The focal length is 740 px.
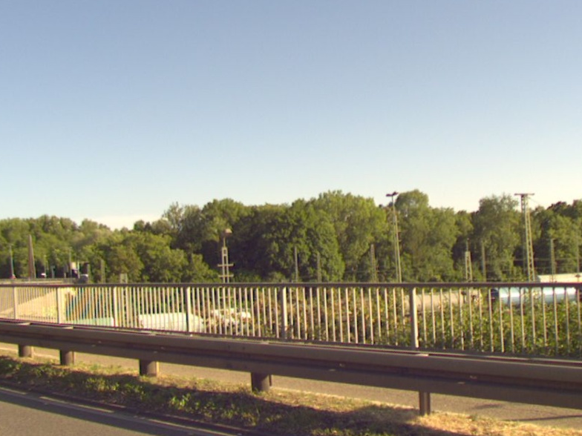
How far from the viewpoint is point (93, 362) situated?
981 cm

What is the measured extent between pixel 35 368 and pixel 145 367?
6.51 ft

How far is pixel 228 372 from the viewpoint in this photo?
9.33 m

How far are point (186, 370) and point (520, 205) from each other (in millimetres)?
62093

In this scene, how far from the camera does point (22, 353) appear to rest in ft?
37.1

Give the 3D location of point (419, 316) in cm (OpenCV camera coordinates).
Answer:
(185, 139, 1058)

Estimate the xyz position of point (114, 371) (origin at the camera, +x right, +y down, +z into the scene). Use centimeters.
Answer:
(-223, 189, 926)

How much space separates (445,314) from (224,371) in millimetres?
3030

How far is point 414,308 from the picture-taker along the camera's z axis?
970 centimetres

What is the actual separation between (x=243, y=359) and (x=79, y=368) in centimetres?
302

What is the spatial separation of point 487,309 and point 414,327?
7.54 ft

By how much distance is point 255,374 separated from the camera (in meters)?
9.15

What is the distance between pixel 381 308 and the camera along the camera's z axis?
35.7 feet

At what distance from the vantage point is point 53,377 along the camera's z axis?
31.0ft

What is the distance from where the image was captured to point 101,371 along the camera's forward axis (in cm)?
924

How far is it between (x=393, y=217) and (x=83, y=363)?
99.1 feet

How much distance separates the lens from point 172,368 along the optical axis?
394 inches

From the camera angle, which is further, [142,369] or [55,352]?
[55,352]

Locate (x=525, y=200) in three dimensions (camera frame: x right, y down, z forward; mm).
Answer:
(21273, -1458, 67409)
